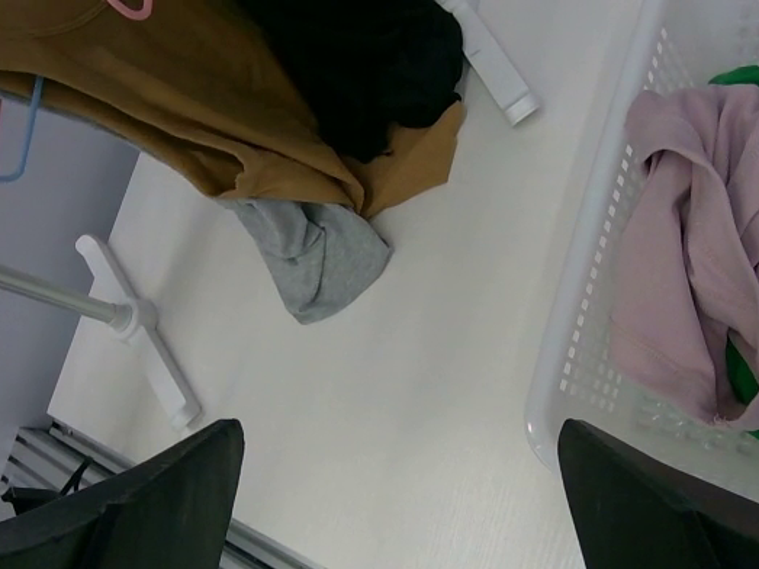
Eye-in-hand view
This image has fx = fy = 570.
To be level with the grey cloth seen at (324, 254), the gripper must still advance 35.7 cm.
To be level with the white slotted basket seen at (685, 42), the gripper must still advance 32.4 cm.
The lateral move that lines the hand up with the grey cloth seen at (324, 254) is 7.8 cm to the left.
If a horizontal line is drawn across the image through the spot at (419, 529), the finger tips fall above it.
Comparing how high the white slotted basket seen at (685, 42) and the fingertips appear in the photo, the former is higher.
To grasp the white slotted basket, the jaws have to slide right.
